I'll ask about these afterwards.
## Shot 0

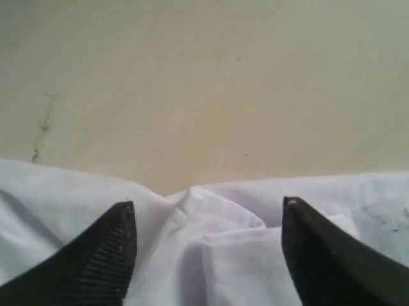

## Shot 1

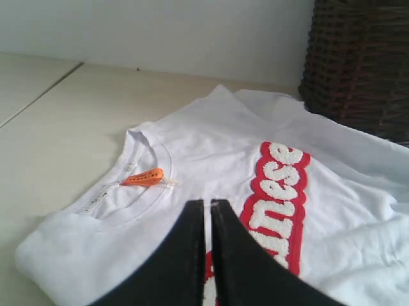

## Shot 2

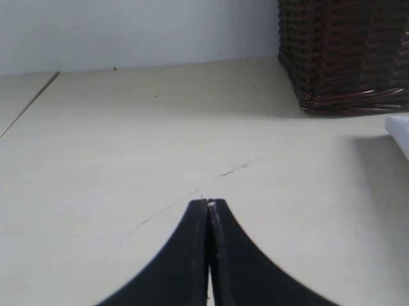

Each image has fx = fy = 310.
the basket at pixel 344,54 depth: 41 cm.
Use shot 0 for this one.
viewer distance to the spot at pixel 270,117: 22 cm.
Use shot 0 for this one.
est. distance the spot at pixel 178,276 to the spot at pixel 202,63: 14 cm.
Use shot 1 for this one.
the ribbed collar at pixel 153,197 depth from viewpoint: 35 cm.
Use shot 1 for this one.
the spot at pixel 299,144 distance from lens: 46 cm.
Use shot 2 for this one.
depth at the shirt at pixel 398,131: 38 cm.
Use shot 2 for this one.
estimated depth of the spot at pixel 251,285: 6 cm.
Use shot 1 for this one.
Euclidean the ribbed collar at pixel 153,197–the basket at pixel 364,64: 29 cm.
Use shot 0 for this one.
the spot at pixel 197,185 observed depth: 22 cm.
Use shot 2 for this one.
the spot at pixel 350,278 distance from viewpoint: 26 cm.
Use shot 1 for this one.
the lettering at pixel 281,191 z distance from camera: 35 cm.
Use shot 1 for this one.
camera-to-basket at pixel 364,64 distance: 38 cm.
